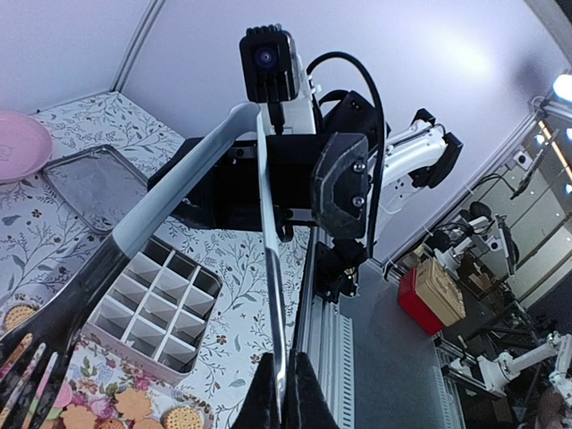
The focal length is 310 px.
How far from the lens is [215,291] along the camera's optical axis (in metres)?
0.442

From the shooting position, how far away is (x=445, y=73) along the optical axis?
665 mm

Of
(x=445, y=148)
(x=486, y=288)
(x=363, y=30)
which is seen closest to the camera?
(x=445, y=148)

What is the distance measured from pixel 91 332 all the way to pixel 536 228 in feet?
16.927

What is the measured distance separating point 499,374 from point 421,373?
0.435m

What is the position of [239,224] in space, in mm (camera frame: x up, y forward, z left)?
(-10, 216, 31)

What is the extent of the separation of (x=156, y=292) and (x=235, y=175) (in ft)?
0.830

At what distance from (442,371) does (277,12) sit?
1.079 metres

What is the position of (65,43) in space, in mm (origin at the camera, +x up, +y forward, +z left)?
(354, 465, 462)

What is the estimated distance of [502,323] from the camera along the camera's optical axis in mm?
2893

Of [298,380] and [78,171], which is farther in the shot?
[78,171]

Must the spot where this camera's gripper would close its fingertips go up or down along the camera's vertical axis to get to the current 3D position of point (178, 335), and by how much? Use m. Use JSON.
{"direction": "down", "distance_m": 0.111}

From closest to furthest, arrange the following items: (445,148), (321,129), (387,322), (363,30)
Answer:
1. (321,129)
2. (445,148)
3. (363,30)
4. (387,322)

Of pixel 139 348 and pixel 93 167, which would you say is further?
pixel 93 167

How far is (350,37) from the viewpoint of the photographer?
666 millimetres

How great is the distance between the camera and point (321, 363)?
51.0 cm

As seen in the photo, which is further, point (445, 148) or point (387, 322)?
point (387, 322)

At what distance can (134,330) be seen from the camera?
330 millimetres

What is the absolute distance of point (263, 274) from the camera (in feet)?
1.972

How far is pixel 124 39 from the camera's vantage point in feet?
2.172

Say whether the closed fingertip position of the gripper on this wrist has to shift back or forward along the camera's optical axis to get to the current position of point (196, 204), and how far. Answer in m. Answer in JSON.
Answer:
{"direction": "forward", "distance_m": 0.106}

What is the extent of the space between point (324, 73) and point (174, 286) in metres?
0.610

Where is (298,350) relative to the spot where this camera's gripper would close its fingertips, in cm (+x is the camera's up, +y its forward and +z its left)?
(-19.9, 41.1, -2.7)

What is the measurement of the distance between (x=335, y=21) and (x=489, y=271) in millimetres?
5394

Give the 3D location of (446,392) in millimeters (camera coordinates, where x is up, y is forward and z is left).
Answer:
(-505, 656, -451)

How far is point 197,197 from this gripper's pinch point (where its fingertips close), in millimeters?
136

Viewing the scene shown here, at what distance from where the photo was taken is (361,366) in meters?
0.560
